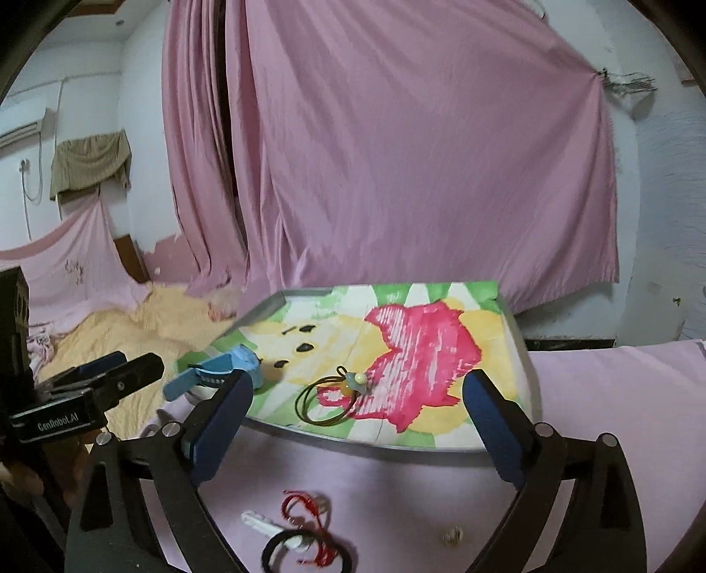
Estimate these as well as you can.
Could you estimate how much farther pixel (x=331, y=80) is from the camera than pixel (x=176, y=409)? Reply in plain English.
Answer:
The distance from the camera to pixel (x=331, y=80) minus the distance to pixel (x=176, y=409) comes out to 53.7 cm.
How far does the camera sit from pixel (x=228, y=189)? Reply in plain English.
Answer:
Seen from the camera, pixel (x=228, y=189) lies at a depth of 121.9 cm.
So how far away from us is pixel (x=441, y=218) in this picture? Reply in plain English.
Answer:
Along the camera's viewing axis, pixel (x=441, y=218) is 88.6 cm out.
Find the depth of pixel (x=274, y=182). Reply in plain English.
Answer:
From the lens, pixel (x=274, y=182) is about 93.9 cm away.
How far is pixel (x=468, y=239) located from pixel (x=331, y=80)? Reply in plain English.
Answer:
The segment joining pixel (x=468, y=239) and pixel (x=331, y=80) has a length of 79.7 cm.
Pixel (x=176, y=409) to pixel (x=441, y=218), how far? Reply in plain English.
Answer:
Going straight from pixel (x=176, y=409) to pixel (x=441, y=218) covers 91.3 cm.
